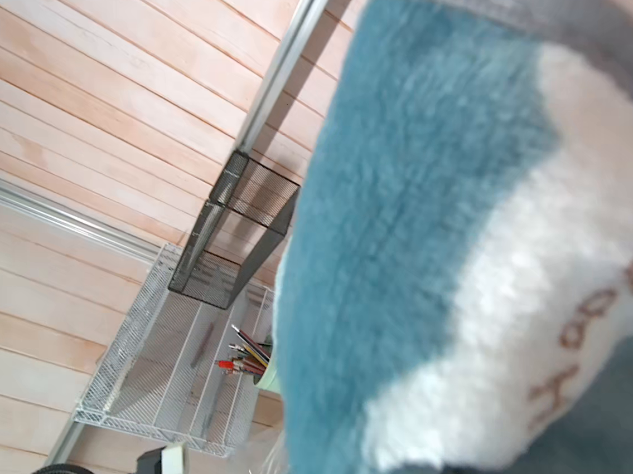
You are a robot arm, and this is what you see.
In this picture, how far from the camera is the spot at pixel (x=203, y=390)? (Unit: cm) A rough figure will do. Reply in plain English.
The distance between the lens and the spot at pixel (x=203, y=390) is 83 cm.
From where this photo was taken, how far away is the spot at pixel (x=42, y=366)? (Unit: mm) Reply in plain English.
The range from the camera to the spot at pixel (x=42, y=366) is 823 mm.
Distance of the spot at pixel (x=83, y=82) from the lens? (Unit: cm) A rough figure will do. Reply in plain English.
From the viewpoint of this photo, the spot at pixel (x=83, y=82) is 68 cm away.
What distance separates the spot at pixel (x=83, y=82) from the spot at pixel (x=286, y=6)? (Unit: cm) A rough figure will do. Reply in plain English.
From the spot at pixel (x=83, y=82) to the spot at pixel (x=286, y=6) it is 39 cm.
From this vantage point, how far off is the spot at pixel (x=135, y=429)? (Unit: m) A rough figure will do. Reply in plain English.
The depth of the spot at pixel (x=135, y=429) is 0.76 m.
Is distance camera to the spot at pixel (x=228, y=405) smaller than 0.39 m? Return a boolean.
false
